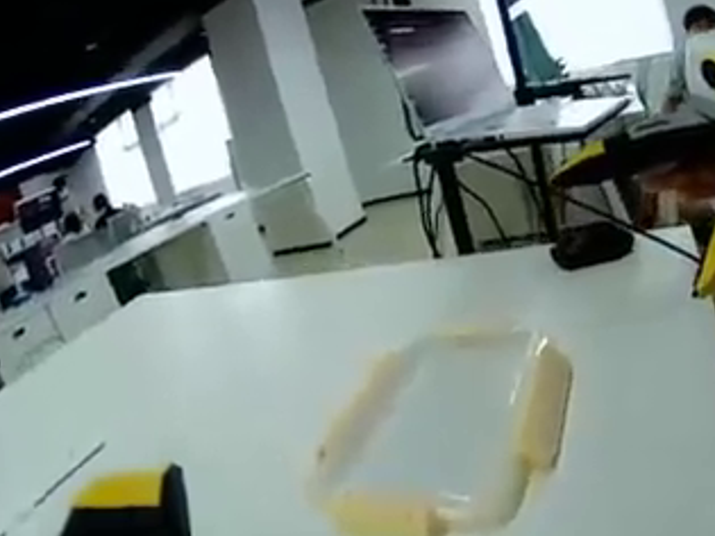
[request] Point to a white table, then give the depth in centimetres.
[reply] (627,455), 23 centimeters
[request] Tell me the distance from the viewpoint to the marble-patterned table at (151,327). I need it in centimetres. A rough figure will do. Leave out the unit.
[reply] marble-patterned table not found
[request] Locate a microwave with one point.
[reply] no microwave in view
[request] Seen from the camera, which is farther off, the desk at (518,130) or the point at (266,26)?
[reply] point at (266,26)
